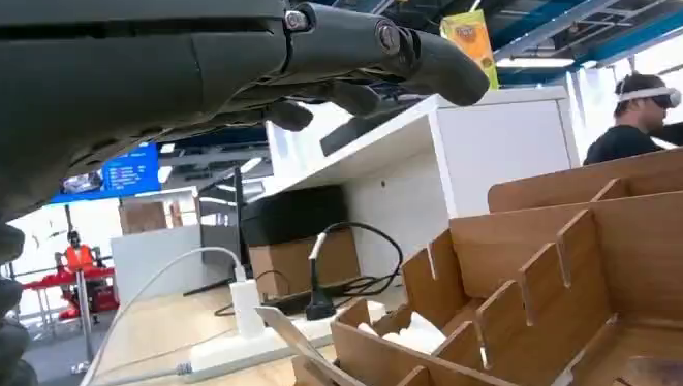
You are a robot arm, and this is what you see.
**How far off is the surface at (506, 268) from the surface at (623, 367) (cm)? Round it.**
It comes to 7 cm.

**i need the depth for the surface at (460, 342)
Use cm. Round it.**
I'd estimate 14 cm.

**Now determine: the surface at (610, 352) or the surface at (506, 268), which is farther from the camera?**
The surface at (506, 268) is the more distant one.

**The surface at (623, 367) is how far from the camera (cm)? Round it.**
Around 14 cm.

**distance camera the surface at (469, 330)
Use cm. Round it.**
14 cm or so.

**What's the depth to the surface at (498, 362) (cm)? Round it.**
Around 15 cm.

